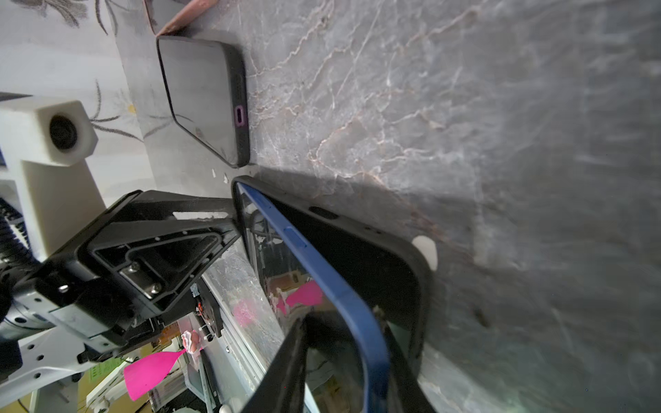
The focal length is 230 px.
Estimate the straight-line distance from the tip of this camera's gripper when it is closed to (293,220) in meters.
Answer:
0.050

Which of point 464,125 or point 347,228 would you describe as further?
point 347,228

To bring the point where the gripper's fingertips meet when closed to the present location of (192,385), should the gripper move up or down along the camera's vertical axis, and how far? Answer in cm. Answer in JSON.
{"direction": "down", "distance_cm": 44.1}

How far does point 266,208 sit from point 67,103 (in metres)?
0.140

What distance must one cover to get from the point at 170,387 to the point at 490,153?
42.07 inches

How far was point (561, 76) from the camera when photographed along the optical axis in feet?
0.165

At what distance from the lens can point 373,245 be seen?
0.282ft

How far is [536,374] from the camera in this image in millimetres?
68

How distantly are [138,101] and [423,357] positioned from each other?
606 mm

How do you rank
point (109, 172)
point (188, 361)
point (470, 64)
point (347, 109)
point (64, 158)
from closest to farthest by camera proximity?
point (470, 64)
point (347, 109)
point (64, 158)
point (109, 172)
point (188, 361)

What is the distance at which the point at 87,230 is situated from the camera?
154mm

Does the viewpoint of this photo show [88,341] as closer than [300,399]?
No

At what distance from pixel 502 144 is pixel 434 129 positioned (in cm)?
1.8

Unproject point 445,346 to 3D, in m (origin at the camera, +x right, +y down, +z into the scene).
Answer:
(0.040, 0.052, 0.088)

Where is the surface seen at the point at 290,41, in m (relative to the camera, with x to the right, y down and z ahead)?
(-0.023, -0.068, 0.108)

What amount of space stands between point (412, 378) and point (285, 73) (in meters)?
0.126

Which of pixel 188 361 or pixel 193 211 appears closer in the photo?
pixel 193 211

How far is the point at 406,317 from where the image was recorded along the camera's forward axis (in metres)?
0.081

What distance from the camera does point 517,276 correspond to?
0.065 metres

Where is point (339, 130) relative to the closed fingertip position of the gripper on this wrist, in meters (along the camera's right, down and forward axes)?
(0.001, -0.077, 0.005)

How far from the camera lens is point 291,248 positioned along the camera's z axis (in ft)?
0.303

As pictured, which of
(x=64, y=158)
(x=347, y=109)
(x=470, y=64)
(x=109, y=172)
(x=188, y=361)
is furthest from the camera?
(x=188, y=361)

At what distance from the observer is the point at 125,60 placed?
441 millimetres

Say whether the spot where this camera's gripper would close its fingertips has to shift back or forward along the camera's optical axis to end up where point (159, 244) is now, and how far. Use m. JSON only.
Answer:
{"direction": "forward", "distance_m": 0.059}

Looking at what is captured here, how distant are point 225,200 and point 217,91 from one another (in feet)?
0.244

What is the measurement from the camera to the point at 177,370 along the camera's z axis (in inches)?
29.26

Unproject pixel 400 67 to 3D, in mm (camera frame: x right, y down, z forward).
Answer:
(19, -39, 75)
